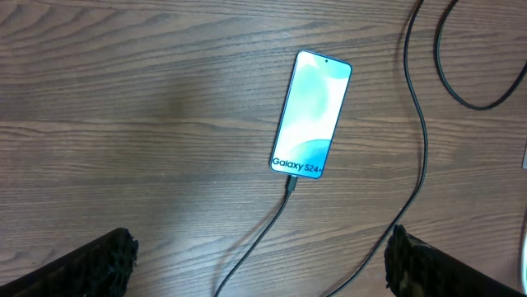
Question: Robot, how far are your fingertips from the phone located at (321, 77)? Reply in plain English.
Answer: Approximately 11.2 in.

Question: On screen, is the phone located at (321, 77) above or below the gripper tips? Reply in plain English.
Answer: In the image, the phone located at (321, 77) is above the gripper tips.

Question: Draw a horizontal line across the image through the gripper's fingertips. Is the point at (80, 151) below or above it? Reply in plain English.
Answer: The point at (80, 151) appears above the gripper's fingertips in the image.

